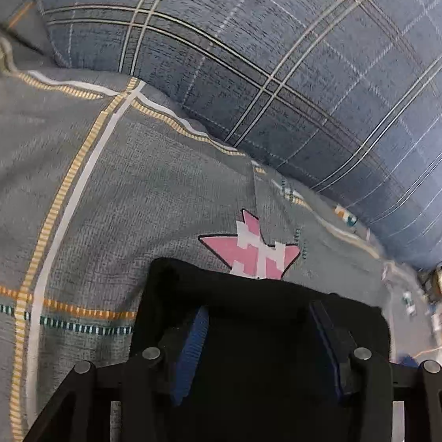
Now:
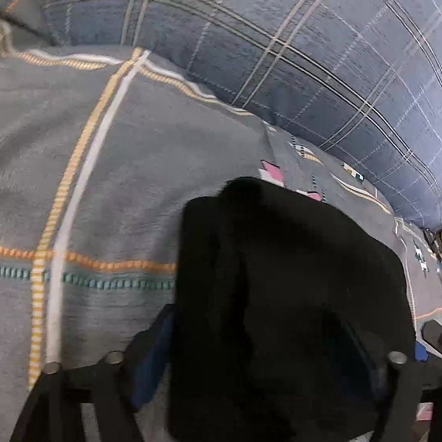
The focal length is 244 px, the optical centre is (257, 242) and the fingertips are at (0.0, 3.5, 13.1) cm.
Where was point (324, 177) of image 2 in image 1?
[311, 223]
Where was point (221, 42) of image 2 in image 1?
[216, 78]
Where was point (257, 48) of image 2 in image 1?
[253, 86]
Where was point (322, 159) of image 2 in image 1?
[311, 202]
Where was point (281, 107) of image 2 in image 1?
[274, 147]
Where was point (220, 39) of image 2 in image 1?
[215, 75]
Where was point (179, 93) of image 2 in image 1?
[167, 133]
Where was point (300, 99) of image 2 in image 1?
[295, 140]
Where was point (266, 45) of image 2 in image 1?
[262, 83]
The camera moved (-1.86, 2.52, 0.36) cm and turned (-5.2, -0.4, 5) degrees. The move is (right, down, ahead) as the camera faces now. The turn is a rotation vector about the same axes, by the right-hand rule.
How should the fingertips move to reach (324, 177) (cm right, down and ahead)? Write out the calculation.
In image 1: (311, 223)
Lens distortion: too large to triangulate
Depth ≈ 29.3 cm
Right of the camera ≈ 8.6 cm
Down from the camera ≈ -8.2 cm
From the fingertips = (right, down, depth) − fingertips = (8.6, -8.2, 29.3) − (0.0, 3.5, 13.1) = (8.6, -11.7, 16.2) cm
Is that point where the fingertips would close? no
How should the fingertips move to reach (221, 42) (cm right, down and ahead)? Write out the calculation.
In image 1: (216, 78)
Lens distortion: significant, but it mostly cancels in the depth
Corrected for the turn = (216, 78) rotated by (5.2, 0.4, -5) degrees = (199, 49)
Parallax in x = 199 − 221 = -22 px
Pixels from centre = 199 − 257 = -58 px
Depth = (focal length × move right − pixels from centre × move ahead) / parallax = (244 × (-1.86) − (-58) × 0.36) / (-22) = (-453.84 − (-20.88)) / (-22) = -432.96 / (-22) = 19.7 cm
Right of the camera ≈ -3.8 cm
Down from the camera ≈ -21.7 cm
From the fingertips = (right, down, depth) − fingertips = (-3.8, -21.7, 19.7) − (0.0, 3.5, 13.1) = (-3.8, -25.2, 6.6) cm
Is that point where the fingertips would close? no
